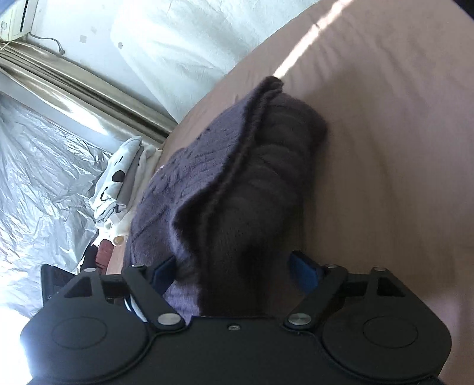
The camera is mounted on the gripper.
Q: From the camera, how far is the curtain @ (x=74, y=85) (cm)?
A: 101.3 centimeters
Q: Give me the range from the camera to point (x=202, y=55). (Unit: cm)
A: 69.5 centimeters
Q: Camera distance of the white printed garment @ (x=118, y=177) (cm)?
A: 59.0 centimeters
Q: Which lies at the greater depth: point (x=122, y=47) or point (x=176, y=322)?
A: Point (x=122, y=47)
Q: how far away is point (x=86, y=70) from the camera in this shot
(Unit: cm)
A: 106.2 centimeters
